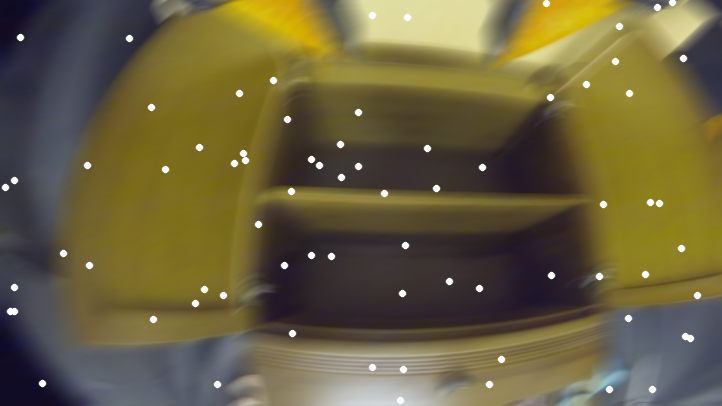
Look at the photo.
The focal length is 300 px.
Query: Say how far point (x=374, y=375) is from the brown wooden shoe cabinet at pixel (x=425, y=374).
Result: 6.9 cm or so.
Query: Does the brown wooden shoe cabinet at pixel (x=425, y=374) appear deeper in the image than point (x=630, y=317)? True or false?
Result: False.
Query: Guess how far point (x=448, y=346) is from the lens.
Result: About 34.7 cm.
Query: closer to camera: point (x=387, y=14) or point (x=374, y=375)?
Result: Point (x=374, y=375) is nearer.
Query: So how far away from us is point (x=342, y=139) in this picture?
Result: Approximately 77.8 cm.
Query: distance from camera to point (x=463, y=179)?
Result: 78.9 cm from the camera.
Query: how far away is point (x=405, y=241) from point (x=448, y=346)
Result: Straight line: 40.2 cm.
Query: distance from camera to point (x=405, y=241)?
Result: Maybe 73.2 cm.
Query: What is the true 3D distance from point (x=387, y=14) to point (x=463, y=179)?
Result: Roughly 53.8 cm.
